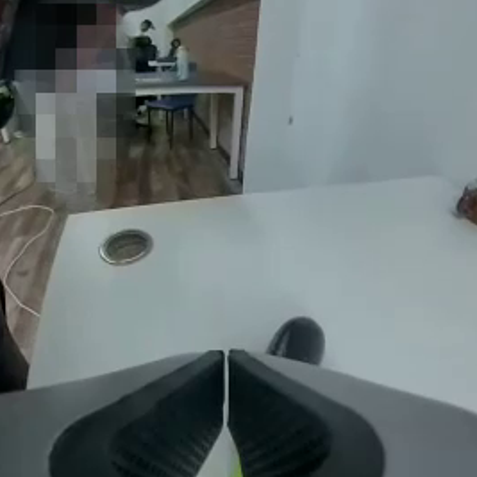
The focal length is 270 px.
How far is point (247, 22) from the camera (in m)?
1.803
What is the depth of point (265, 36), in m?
1.076
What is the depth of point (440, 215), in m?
0.444
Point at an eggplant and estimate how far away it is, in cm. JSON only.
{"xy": [295, 342], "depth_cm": 20.1}
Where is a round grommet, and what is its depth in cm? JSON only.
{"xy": [124, 245], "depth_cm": 33.6}
